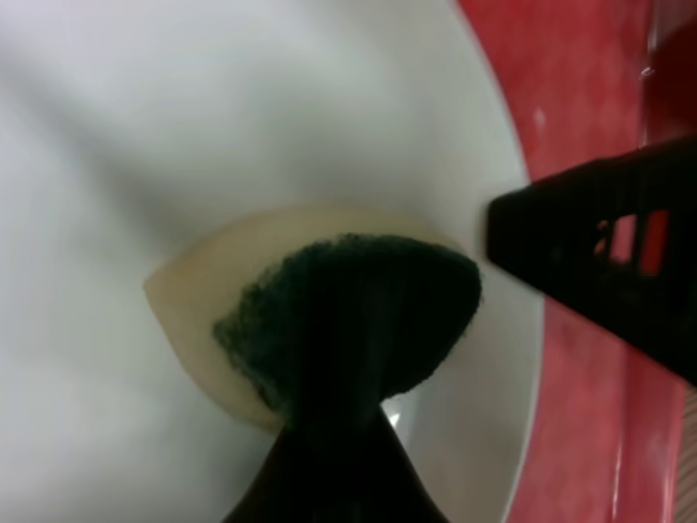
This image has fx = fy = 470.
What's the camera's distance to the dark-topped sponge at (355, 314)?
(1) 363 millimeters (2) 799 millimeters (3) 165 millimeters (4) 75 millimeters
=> 4
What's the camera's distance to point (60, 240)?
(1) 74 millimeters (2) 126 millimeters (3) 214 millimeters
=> 1
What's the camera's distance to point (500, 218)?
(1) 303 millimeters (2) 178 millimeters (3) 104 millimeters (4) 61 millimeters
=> 3
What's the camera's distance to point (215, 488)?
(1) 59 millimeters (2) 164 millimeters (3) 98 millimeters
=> 3
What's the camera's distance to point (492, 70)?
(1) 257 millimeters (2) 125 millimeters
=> 2
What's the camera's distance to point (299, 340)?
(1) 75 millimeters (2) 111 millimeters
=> 1
